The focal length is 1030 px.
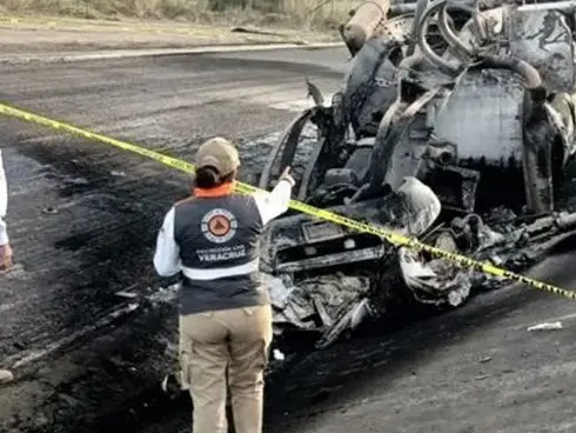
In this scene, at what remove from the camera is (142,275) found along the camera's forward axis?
25.5ft

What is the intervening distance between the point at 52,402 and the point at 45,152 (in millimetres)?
5484

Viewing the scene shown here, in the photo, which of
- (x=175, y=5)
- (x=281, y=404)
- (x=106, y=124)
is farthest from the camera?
(x=175, y=5)

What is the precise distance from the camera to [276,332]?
669 centimetres

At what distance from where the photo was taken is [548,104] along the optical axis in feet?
29.4

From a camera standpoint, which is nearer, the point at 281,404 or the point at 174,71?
the point at 281,404

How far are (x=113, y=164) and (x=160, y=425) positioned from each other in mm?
5337

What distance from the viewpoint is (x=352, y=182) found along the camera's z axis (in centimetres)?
837

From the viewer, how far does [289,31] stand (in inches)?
1392

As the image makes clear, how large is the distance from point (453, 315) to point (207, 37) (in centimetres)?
2156

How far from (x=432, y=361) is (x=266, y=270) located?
4.96 ft

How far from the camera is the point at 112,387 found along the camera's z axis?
6017 millimetres

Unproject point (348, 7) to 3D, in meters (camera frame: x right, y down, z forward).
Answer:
(2.52, -8.64, 42.82)

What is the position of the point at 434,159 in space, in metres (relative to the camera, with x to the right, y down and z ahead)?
(1.12, -0.43, 7.83)

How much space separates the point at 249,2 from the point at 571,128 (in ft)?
103

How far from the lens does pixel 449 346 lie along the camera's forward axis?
19.6ft

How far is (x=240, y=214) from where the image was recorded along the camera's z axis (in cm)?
439

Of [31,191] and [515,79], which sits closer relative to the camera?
[515,79]

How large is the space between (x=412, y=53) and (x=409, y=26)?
28.0 inches

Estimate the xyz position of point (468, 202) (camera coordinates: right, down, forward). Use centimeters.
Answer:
(138, -10, 785)

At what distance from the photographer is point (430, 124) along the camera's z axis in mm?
8065

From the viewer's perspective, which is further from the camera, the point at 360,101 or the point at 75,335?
the point at 360,101

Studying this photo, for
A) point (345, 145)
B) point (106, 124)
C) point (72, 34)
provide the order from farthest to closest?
point (72, 34) → point (106, 124) → point (345, 145)
